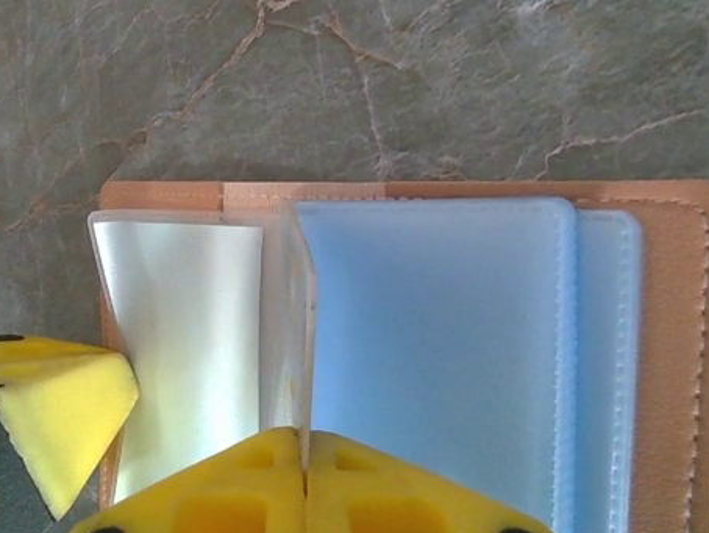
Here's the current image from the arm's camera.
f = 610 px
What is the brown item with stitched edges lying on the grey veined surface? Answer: It is a card holder, opened flat.
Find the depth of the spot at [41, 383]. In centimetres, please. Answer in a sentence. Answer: The spot at [41, 383] sits about 14.4 cm away.
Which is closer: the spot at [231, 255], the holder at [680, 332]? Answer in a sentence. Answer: It looks like the holder at [680, 332] is nearer.
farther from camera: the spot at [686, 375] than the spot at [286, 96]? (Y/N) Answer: N
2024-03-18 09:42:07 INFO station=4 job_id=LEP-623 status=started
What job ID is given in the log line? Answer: The job ID is LEP-623.
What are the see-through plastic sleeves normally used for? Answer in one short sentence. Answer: They are used to keep cards or small papers protected and visible.
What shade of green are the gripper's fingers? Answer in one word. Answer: Yellow
